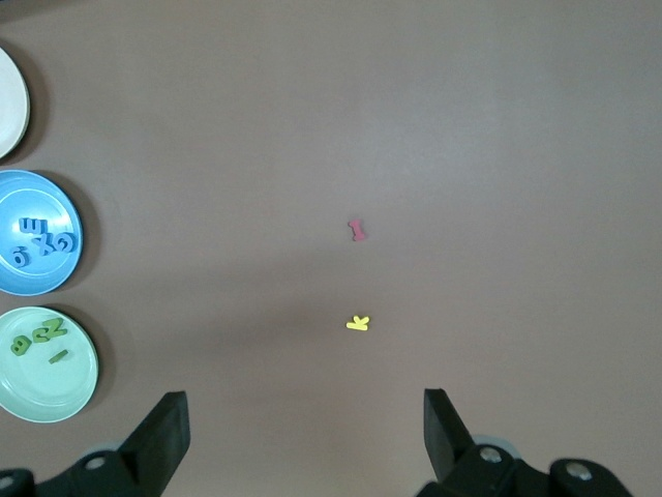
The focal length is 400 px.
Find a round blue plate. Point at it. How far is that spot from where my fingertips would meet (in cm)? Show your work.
Where the fingertips would meet: at (307, 396), depth ≈ 16.4 cm
Round blue plate: at (62, 271), depth ≈ 63.7 cm
Forward = object depth − fingertip depth = 63.7 − 16.4 = 47.3 cm
Right of the fingertips ≈ -42.4 cm
Down from the fingertips ≈ -2.5 cm
Straight-line distance = √(forward² + right² + down²) = √(47.3² + (-42.4)² + (-2.5)²) = 63.6 cm
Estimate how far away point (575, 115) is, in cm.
57.2
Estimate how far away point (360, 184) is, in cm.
60.6
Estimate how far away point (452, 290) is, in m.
0.62
